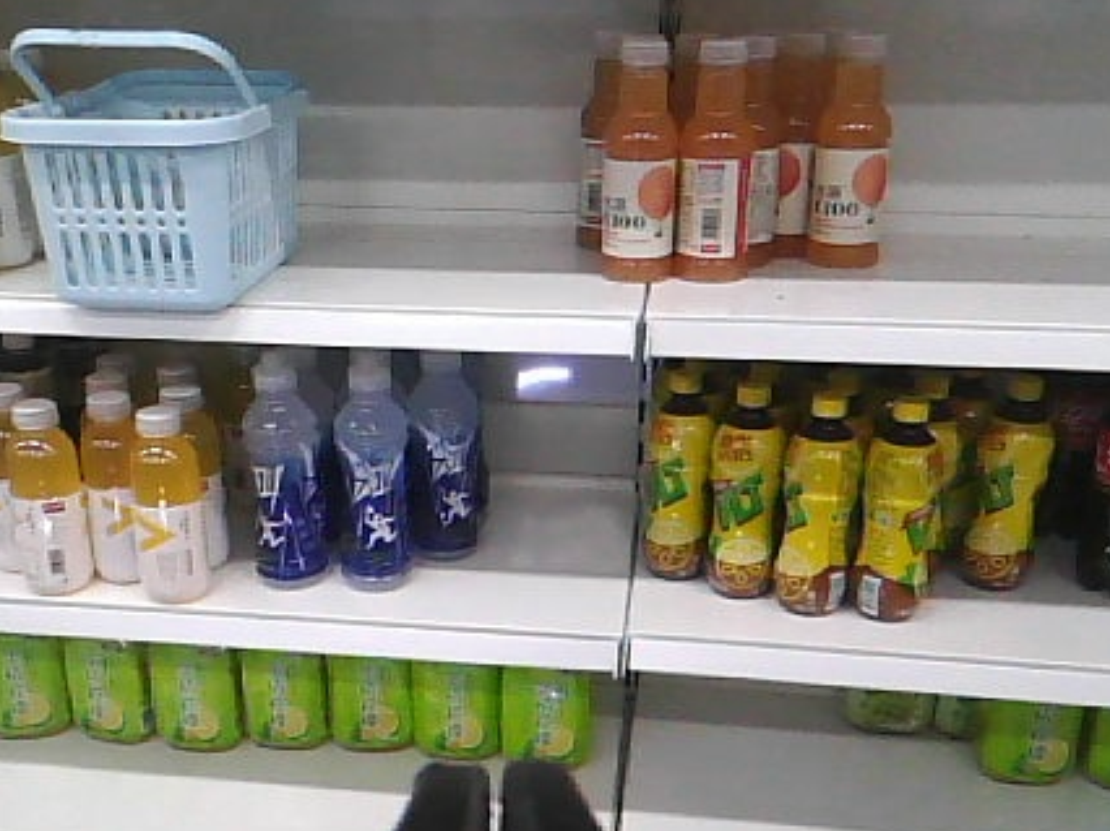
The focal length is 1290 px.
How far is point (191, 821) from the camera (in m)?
1.335
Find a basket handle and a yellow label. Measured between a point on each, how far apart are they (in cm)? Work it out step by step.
Basket handle: at (95, 40), depth ≈ 97.0 cm
Yellow label: at (1014, 457), depth ≈ 117.4 cm
Offset in the image plane ≈ 82.7 cm
Depth offset = 117.4 - 97.0 = 20.4 cm
Distance = √(offset in the image plane² + depth offset²) = √(82.7² + 20.4²) = 85.2 cm
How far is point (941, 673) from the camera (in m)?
1.121
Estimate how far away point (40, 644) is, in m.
1.416
